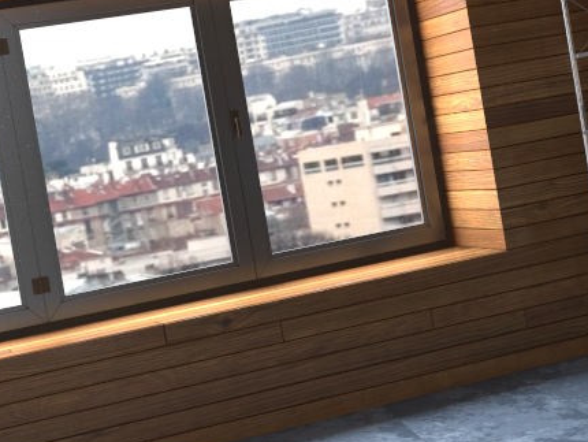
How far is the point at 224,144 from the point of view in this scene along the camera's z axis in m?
5.39

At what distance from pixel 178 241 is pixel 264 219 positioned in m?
0.41

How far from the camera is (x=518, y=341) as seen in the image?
213 inches

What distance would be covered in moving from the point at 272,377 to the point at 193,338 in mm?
378

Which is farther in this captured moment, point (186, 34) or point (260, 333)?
point (186, 34)

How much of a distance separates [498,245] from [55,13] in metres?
2.18

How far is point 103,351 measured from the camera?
4.74m

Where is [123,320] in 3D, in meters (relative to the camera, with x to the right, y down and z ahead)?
(-0.72, 0.42, 5.08)

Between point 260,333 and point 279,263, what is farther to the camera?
point 279,263

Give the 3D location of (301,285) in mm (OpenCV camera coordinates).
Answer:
(29, 278, 5313)

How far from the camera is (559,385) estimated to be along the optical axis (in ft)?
16.7

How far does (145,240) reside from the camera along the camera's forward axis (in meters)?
5.28

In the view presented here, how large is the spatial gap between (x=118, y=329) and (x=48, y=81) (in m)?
1.12

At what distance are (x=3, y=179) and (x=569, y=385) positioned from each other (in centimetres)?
248

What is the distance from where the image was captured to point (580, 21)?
5512mm

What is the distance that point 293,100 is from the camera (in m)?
5.53

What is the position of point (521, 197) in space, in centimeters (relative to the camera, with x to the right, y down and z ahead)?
(99, -10, 542)

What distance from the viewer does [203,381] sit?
16.1 feet

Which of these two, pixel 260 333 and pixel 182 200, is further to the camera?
pixel 182 200

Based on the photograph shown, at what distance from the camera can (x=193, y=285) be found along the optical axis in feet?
17.5

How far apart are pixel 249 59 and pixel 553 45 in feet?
4.41
